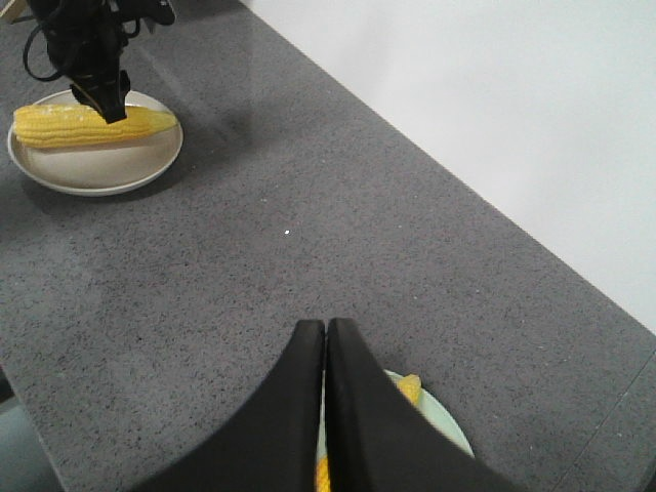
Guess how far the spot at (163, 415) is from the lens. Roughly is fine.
45 cm
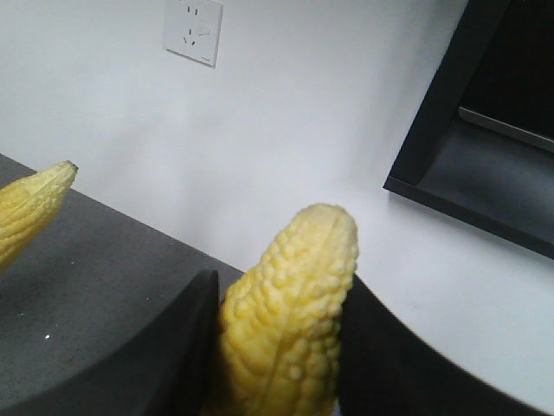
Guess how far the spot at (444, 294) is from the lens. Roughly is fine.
67 cm
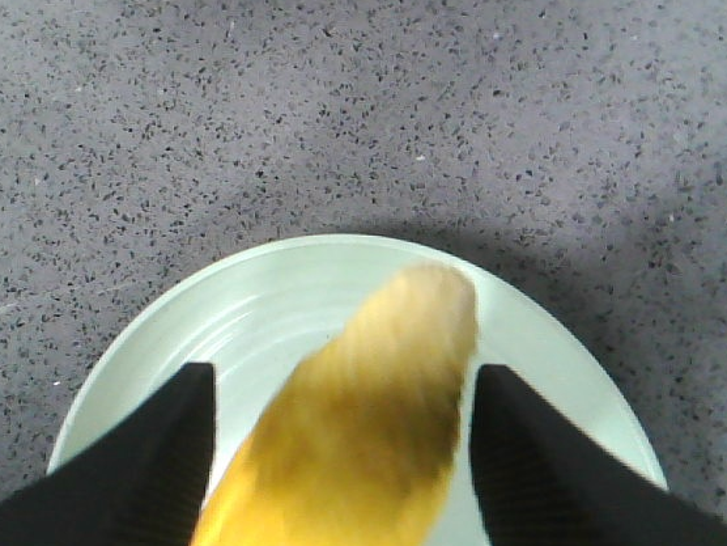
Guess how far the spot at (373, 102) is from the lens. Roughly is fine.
24 cm
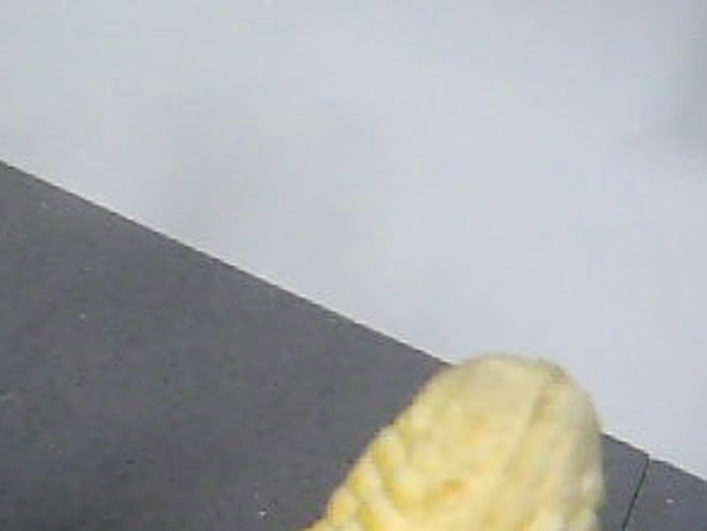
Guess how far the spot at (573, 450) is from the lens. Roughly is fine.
11 cm
